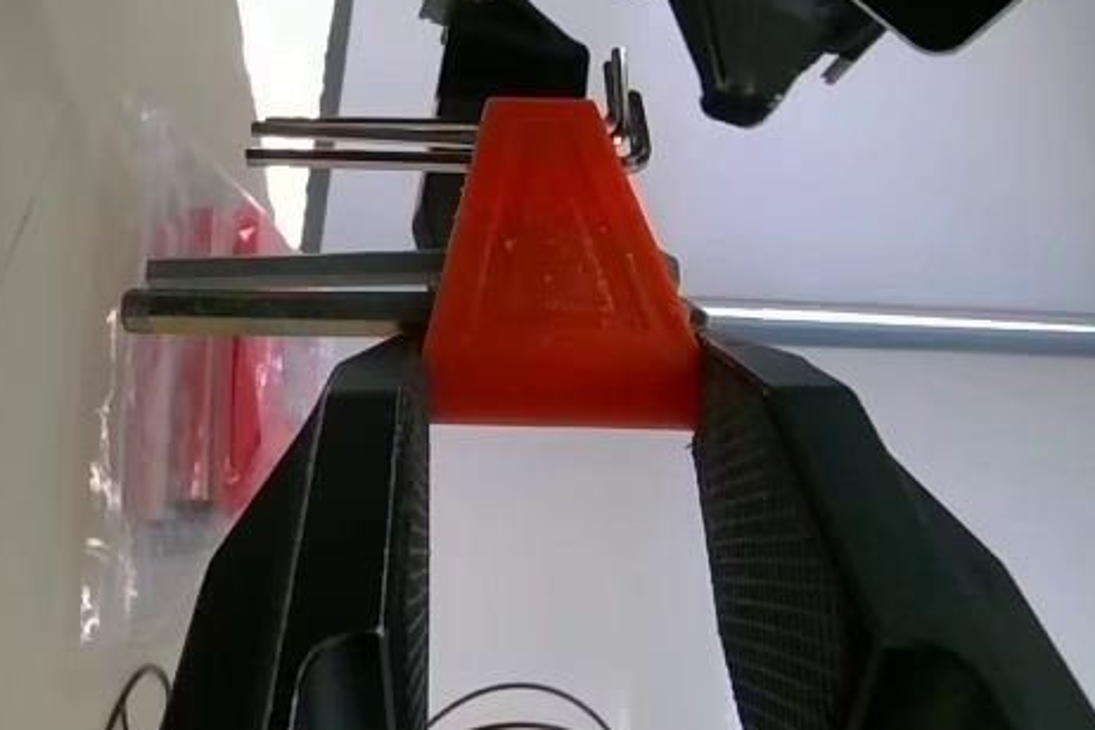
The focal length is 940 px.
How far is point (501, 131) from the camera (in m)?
0.120
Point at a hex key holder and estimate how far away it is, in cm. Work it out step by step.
Location: (560, 266)
Endpoints: (444, 260), (666, 265)
Size in the image = √((666 − 444)² + (265 − 260)²) = 222 px
Actual size ≈ 2.4 cm
Depth = focal length × actual size ÷ size in the image = 940 × 2.4 ÷ 222 = 10.2 cm
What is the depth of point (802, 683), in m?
0.065
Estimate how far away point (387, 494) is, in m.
0.067
